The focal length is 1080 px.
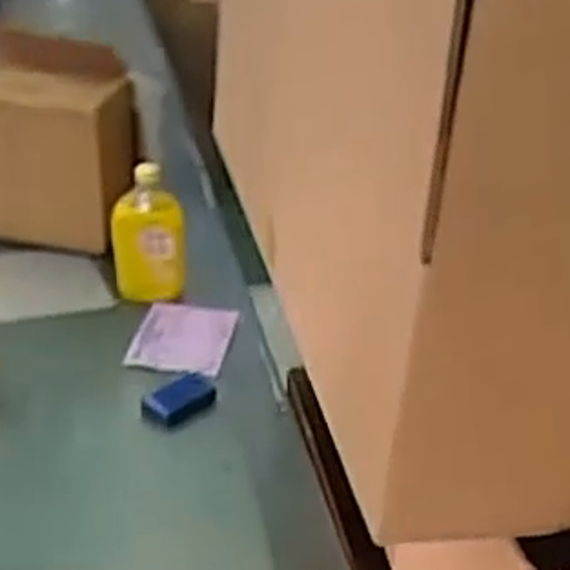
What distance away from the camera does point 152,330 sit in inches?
59.52

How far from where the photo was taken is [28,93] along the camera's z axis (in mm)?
1678

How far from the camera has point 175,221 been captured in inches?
62.72

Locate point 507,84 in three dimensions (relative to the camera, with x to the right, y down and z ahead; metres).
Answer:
(0.108, -0.096, 0.527)

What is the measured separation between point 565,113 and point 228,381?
36.66 inches

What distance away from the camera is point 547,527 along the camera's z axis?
693 mm

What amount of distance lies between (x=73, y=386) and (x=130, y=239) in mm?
299

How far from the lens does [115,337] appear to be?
1527 mm

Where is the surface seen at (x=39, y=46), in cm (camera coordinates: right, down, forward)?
(-34.6, -33.4, 160.4)

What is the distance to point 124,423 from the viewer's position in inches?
51.37

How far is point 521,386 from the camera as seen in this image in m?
0.630

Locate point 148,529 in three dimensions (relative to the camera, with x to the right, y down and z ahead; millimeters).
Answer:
(-146, 259, 1141)

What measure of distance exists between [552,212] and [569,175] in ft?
0.073

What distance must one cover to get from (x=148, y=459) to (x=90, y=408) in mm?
115

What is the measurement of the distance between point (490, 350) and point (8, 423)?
2.483ft

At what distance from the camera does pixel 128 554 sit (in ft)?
3.655

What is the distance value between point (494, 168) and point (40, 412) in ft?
2.714

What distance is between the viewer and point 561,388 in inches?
25.04
